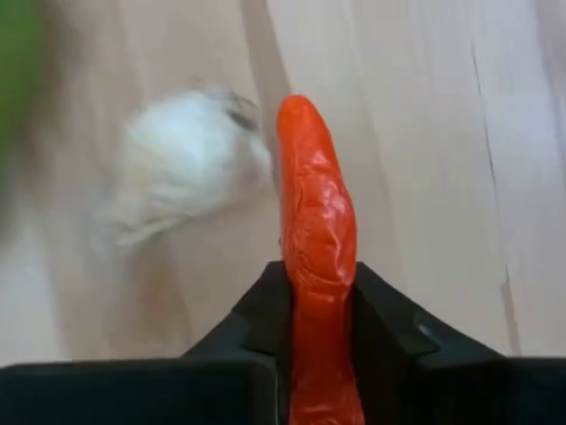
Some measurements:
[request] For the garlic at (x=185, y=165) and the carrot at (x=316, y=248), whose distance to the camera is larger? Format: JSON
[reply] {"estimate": "garlic"}
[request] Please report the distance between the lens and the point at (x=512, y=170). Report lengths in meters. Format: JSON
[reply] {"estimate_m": 0.158}
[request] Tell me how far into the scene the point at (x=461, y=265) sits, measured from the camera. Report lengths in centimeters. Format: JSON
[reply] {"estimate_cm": 15.6}
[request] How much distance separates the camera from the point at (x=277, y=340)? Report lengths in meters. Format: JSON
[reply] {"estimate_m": 0.063}
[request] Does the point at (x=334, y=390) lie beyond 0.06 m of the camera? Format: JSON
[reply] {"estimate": true}
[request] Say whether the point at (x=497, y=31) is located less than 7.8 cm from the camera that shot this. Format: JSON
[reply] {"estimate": false}
